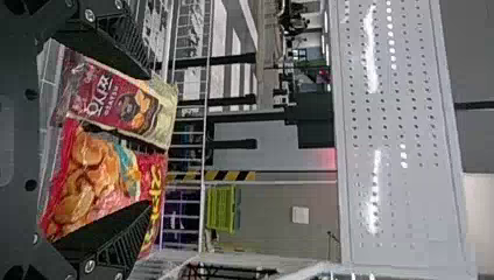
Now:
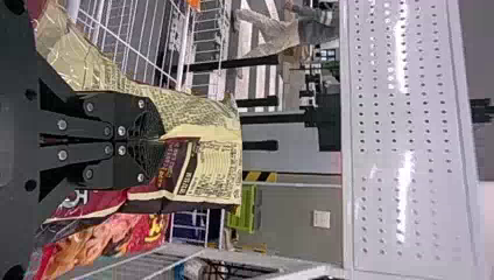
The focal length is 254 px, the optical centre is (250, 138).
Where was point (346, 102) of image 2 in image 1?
[339, 98]
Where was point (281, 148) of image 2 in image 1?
[260, 147]
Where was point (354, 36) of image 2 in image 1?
[345, 35]
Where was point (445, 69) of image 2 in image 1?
[430, 67]
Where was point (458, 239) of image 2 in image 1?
[447, 229]
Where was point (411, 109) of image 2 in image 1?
[401, 105]
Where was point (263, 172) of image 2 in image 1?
[242, 171]
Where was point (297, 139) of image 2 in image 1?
[277, 137]
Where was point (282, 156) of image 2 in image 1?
[262, 155]
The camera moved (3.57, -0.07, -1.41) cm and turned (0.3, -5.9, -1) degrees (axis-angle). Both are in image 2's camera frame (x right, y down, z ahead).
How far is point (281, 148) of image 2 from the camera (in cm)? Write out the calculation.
Same point in image 1: (260, 147)
Lens distortion: small
Corrected for the turn = (260, 147) rotated by (-0.3, 5.9, 1) degrees = (286, 149)
Disparity in x = 286 - 281 = 5 px, too small to triangulate
Estimated depth ≈ 223.6 cm
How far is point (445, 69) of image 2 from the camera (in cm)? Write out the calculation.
Same point in image 1: (430, 67)
Lens distortion: small
Corrected for the turn = (430, 67) rotated by (-0.3, 5.9, 1) degrees = (474, 66)
Disparity in x = 474 - 445 = 29 px
Pixels from centre = 474 - 250 = 224 px
Depth = (focal length × move right - pixels from centre × move ahead) / disparity = (254 × 3.57 - 224 × (-1.41)) / 29 = (906.78 - (-315.84)) / 29 = 1222.62 / 29 = 42.2 cm
